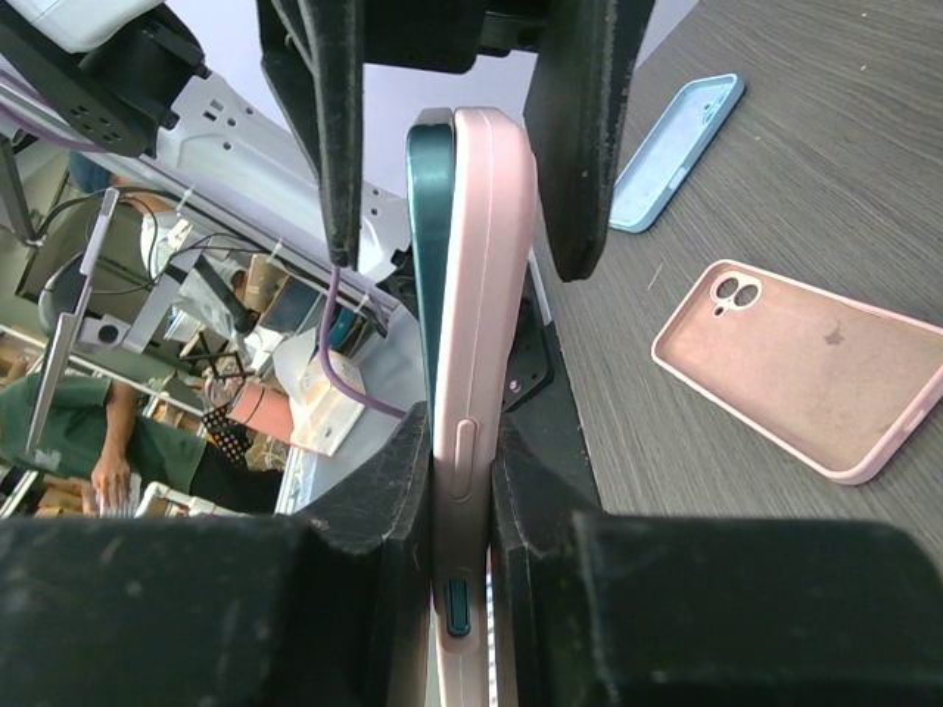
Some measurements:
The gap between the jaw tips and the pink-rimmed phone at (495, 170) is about 7.8 centimetres.
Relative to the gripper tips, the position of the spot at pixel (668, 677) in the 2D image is lower.
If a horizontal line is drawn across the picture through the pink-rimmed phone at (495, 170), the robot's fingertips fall below it.
